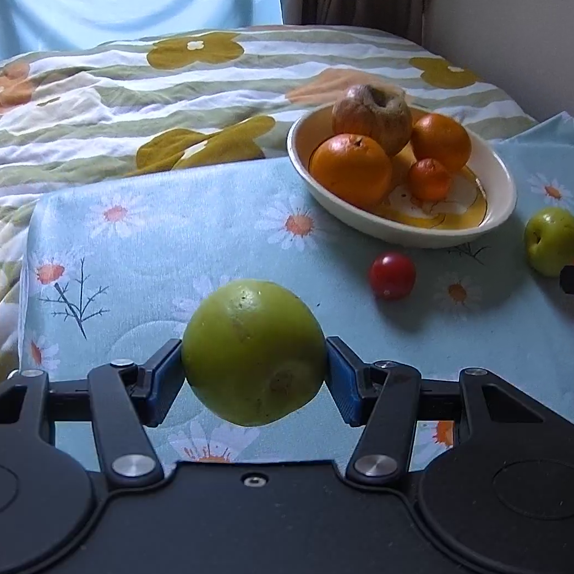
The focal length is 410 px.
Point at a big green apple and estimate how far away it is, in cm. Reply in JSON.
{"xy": [254, 351], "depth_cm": 12.0}
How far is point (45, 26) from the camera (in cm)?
123.0
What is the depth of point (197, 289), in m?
0.27
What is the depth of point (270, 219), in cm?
31.2
